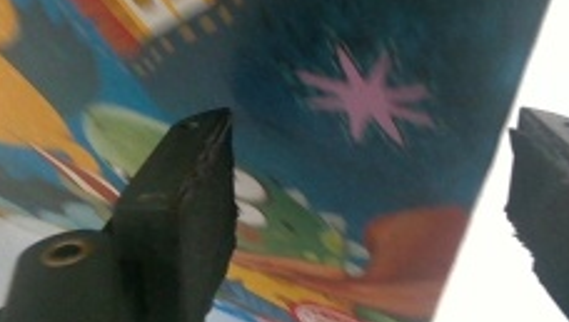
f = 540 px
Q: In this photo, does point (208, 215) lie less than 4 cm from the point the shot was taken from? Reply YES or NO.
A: NO.
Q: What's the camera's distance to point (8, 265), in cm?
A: Around 23.7 cm.
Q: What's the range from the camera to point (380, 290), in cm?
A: Around 13.9 cm.
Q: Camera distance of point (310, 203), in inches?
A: Around 4.5 in.
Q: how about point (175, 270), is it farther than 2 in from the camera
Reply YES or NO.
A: YES.
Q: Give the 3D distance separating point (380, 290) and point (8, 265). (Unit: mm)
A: Around 170 mm.
